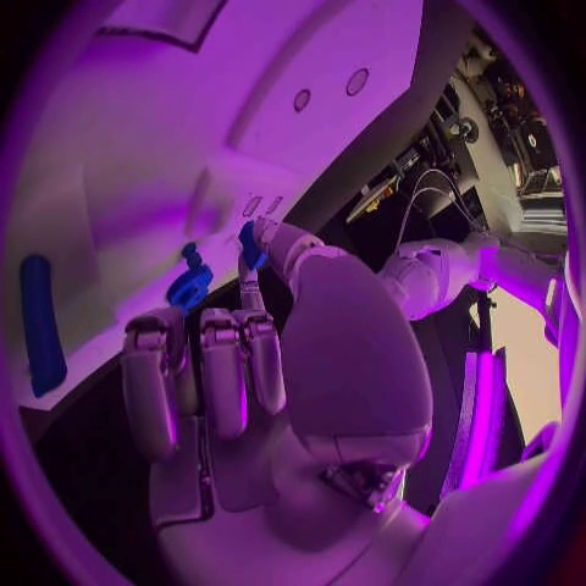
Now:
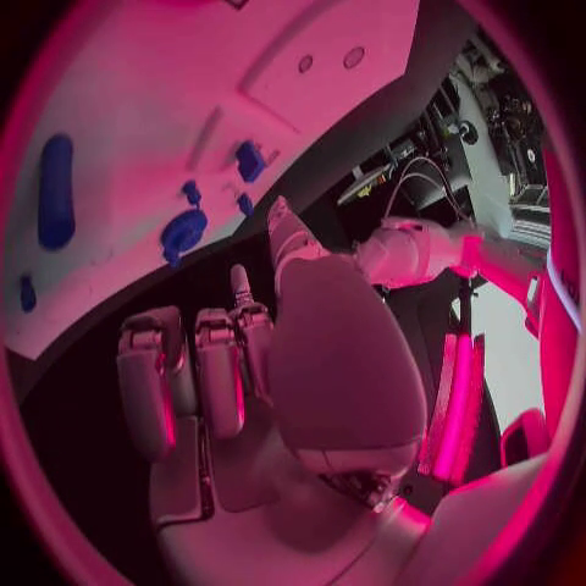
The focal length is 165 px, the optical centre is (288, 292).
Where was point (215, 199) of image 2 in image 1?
[218, 254]
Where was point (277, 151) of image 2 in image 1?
[279, 198]
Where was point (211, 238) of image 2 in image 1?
[219, 285]
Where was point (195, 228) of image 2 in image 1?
[201, 285]
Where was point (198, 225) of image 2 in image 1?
[203, 281]
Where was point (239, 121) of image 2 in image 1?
[232, 179]
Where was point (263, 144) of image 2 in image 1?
[262, 195]
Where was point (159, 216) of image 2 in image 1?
[161, 280]
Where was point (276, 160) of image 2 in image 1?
[279, 206]
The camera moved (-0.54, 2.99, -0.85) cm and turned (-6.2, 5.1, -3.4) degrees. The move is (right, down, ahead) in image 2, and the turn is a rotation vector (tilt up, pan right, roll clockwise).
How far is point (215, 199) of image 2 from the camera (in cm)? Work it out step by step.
Match in image 1: (218, 254)
Lens distortion: too large to triangulate
Depth ≈ 18.1 cm
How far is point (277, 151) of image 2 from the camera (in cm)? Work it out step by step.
Match in image 1: (279, 198)
Lens distortion: too large to triangulate
Depth ≈ 17.0 cm
